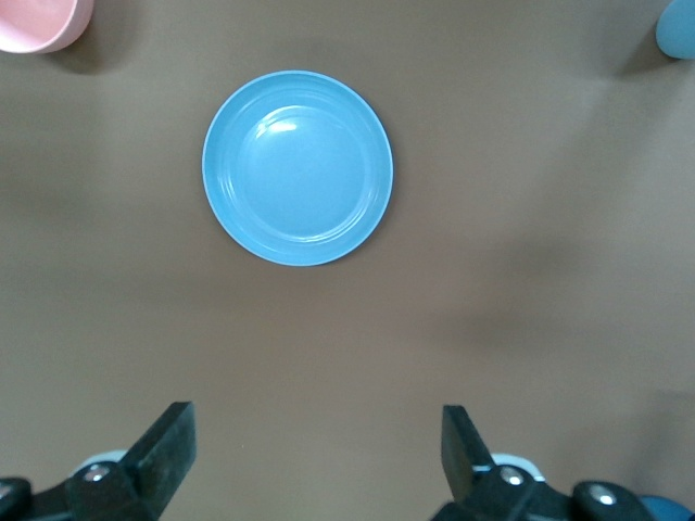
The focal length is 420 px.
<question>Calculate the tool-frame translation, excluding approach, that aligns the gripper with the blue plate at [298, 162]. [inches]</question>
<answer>1.7 in to the left and 5.2 in up.</answer>
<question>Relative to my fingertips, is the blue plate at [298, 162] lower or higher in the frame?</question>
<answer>Higher.</answer>
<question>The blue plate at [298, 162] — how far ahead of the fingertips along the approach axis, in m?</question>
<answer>0.304 m.</answer>
